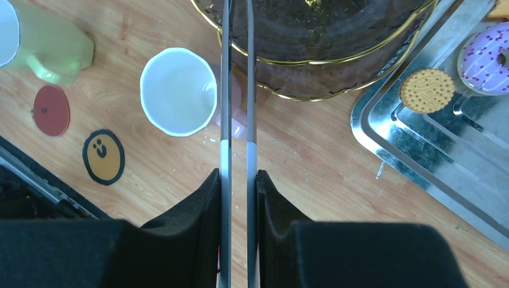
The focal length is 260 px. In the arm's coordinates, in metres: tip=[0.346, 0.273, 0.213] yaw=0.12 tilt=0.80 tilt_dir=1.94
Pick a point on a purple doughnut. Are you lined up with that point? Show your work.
Purple doughnut: pixel (483, 72)
Going straight down, the gripper lands at: (286, 143)
Error right in the picture ~ 0.194 m
Error up in the picture ~ 0.076 m
Picture right, in the arm's axes = (cos(yaw), sin(yaw)) = (cos(0.12), sin(0.12)) = (0.993, 0.120)
Picture up, in the arm's axes = (-sin(yaw), cos(yaw)) = (-0.120, 0.993)
Move = error right * picture right + error up * picture up = 0.194 * (0.993, 0.120) + 0.076 * (-0.120, 0.993) = (0.184, 0.099) m
Target = tip + move = (0.346, 0.273) + (0.184, 0.099) = (0.530, 0.372) m
Length of the move = sqrt(0.184**2 + 0.099**2) = 0.209 m
Lined up (within 0.02 m)? 0.209 >= 0.02, so no
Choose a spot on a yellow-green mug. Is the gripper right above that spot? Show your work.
Yellow-green mug: pixel (47, 47)
Going straight down, the gripper lands at: (286, 143)
Error right in the picture ~ -0.282 m
Error up in the picture ~ 0.121 m
Picture right, in the arm's axes = (cos(yaw), sin(yaw)) = (cos(0.12), sin(0.12)) = (0.993, 0.120)
Picture up, in the arm's axes = (-sin(yaw), cos(yaw)) = (-0.120, 0.993)
Move = error right * picture right + error up * picture up = -0.282 * (0.993, 0.120) + 0.121 * (-0.120, 0.993) = (-0.295, 0.086) m
Target = tip + move = (0.346, 0.273) + (-0.295, 0.086) = (0.051, 0.359) m
Length of the move = sqrt((-0.295)**2 + 0.086**2) = 0.307 m
Lined up (within 0.02 m)? 0.307 >= 0.02, so no
